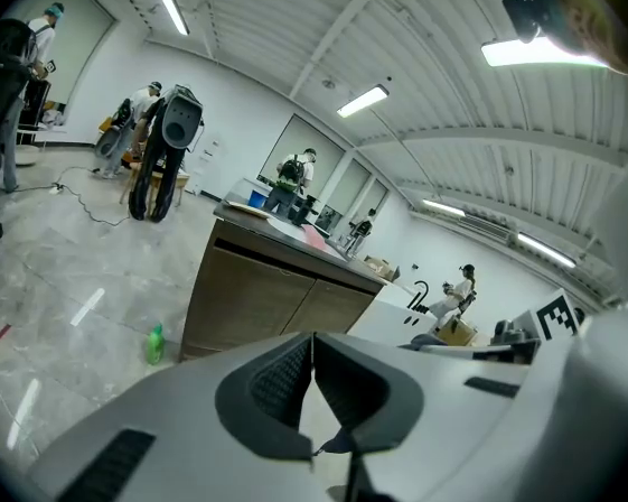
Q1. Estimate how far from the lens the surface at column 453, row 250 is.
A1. about 3.95 m

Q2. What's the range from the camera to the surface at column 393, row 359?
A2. about 0.06 m

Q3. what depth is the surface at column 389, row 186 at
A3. about 4.69 m

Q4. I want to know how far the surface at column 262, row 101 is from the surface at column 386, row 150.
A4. about 2.95 m

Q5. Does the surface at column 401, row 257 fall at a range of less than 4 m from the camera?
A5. no

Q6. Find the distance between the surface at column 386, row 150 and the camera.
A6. about 3.44 m

